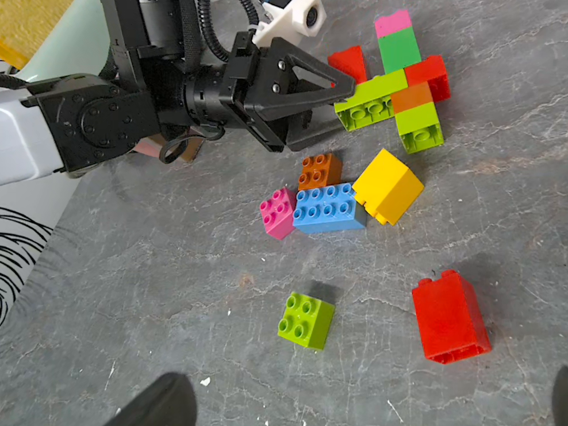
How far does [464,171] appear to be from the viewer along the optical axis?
0.270 metres

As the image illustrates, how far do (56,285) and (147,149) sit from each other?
0.752 ft

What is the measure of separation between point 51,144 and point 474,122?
12.67 inches

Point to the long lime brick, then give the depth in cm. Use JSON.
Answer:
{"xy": [367, 103], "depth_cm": 31.5}

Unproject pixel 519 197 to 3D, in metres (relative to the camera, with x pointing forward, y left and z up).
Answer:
(0.235, -0.160, 0.009)

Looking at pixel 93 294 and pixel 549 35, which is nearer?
pixel 549 35

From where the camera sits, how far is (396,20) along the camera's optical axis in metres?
0.330

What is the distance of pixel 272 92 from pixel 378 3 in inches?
7.95

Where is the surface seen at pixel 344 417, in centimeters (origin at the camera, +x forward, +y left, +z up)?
(27.2, -4.4, -12.7)

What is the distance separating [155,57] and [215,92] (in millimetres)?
58

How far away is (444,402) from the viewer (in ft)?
0.753

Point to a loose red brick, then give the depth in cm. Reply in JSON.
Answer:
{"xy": [451, 316], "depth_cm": 21.3}

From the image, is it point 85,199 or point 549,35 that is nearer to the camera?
point 549,35

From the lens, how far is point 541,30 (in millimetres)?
262

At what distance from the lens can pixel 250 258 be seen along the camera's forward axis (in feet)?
1.293

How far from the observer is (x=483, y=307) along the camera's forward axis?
9.06 inches

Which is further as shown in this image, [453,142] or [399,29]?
[399,29]

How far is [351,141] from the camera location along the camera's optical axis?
0.361 m

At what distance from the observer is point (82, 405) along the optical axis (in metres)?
0.481
